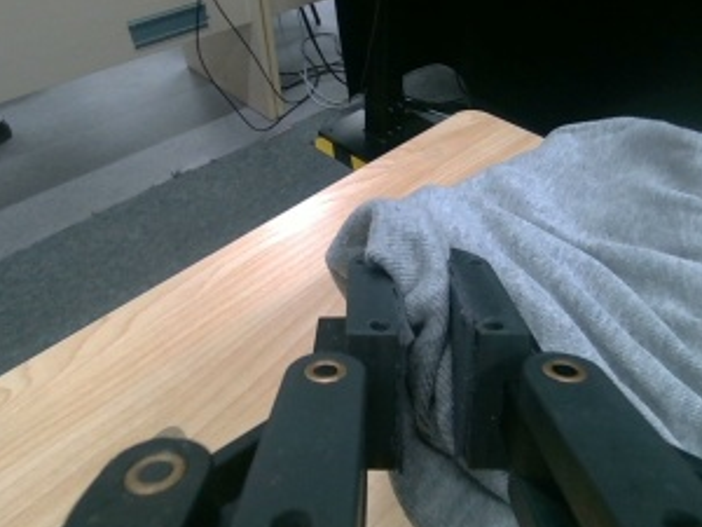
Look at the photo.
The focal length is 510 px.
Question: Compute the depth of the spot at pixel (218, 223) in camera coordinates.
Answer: around 133.2 centimetres

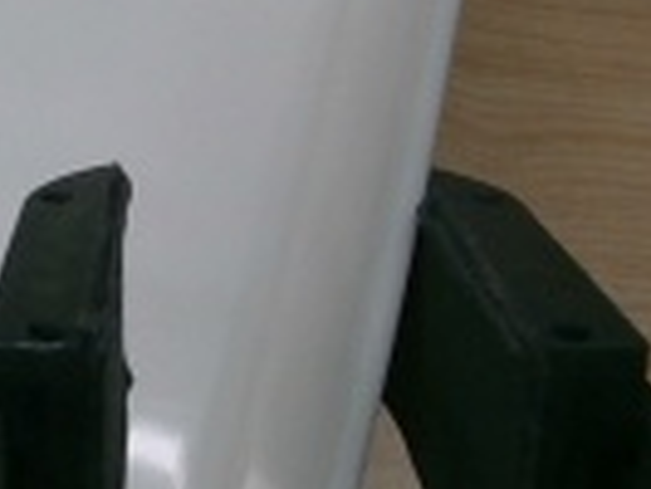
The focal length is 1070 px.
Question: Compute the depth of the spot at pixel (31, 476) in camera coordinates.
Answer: around 7.3 centimetres

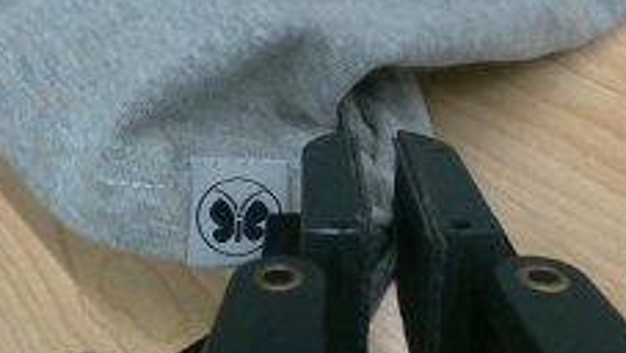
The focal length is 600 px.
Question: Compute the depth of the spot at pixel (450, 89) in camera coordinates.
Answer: around 16.7 centimetres

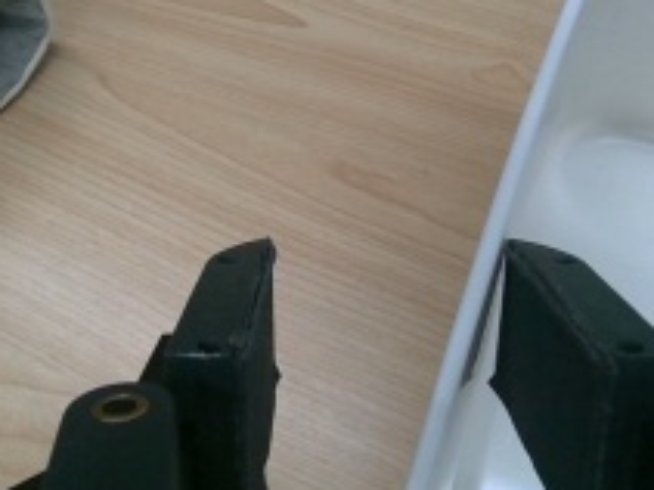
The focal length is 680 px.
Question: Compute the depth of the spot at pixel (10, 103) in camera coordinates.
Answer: around 23.3 centimetres

